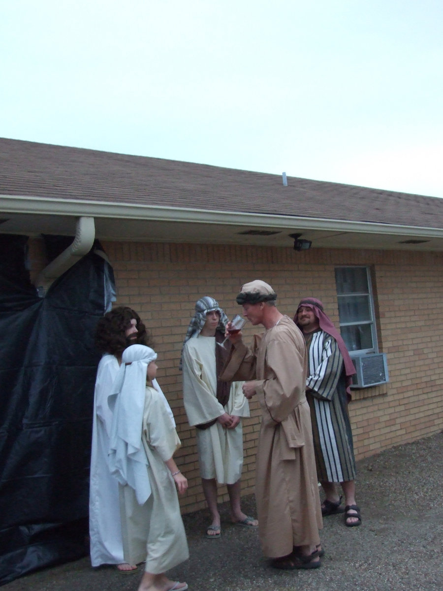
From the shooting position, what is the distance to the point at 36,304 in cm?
473

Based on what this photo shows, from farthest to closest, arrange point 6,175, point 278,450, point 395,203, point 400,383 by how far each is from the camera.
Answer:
point 395,203
point 400,383
point 6,175
point 278,450

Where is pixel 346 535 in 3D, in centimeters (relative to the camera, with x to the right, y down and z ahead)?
(100, 191, 493)

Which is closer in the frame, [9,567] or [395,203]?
[9,567]

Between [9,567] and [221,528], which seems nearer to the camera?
[9,567]

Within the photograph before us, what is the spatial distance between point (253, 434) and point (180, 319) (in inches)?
56.8

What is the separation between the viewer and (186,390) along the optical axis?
16.7ft

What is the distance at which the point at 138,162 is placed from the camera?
27.8 ft

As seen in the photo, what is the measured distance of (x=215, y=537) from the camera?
16.3ft

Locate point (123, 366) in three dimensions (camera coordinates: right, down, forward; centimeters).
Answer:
(-62, 45, 390)

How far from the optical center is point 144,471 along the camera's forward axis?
12.3ft

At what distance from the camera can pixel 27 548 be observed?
4.42 m

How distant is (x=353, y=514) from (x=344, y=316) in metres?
2.94

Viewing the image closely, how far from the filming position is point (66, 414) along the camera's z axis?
15.6ft

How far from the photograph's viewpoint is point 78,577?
4.34 meters

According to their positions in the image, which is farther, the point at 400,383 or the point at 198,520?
the point at 400,383

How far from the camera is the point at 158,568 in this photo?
12.2 feet

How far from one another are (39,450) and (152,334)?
58.5 inches

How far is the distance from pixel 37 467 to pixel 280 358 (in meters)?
1.98

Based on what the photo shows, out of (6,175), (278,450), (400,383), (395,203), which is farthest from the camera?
(395,203)

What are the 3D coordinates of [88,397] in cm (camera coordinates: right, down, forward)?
(-105, 81, 489)

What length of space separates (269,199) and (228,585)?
4182 millimetres

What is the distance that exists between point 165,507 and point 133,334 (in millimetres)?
1313
